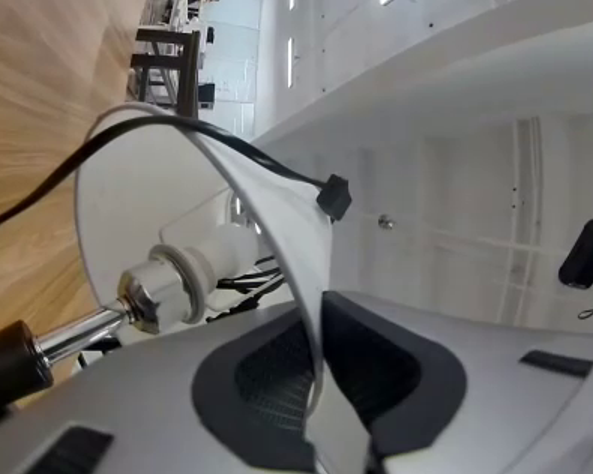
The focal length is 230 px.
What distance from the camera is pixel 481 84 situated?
0.965 meters

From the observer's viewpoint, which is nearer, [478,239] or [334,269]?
[478,239]

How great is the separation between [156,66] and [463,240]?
3215 mm

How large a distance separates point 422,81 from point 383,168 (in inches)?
89.71

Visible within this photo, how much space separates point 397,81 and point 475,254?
212.3 centimetres

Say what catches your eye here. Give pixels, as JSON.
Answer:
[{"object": "chrome socket", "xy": [173, 287]}]

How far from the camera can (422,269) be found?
2986mm

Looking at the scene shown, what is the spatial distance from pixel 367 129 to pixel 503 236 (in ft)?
6.403

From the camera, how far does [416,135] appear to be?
2459 mm

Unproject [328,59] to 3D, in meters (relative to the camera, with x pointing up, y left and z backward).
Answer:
(3.916, -0.691, -4.010)

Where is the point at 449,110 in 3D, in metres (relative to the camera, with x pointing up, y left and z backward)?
(1.023, -1.312, -1.483)

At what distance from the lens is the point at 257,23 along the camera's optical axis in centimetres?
476.8

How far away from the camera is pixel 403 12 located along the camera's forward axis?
85.90 inches

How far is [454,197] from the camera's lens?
2.335 metres

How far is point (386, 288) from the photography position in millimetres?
3698

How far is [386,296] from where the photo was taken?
3734mm

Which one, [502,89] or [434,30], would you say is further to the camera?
[434,30]
